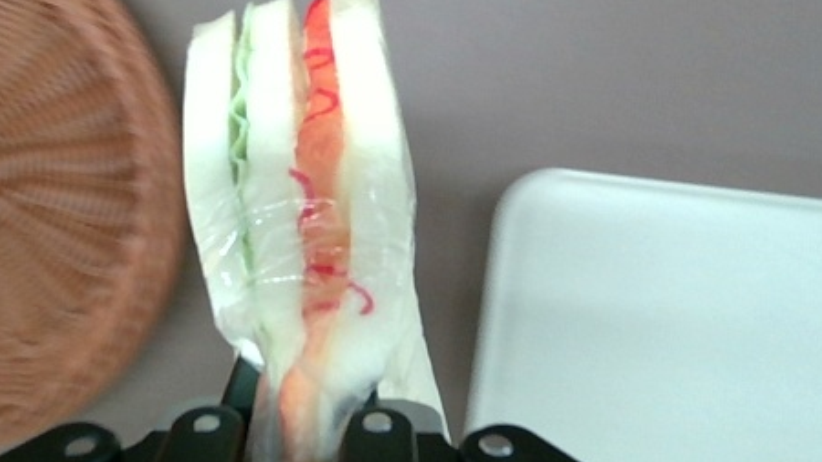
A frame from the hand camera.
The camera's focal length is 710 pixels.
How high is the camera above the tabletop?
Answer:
397 mm
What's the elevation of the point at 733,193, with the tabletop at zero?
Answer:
0 mm
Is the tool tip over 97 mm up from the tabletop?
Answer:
yep
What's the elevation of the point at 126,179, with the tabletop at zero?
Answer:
16 mm
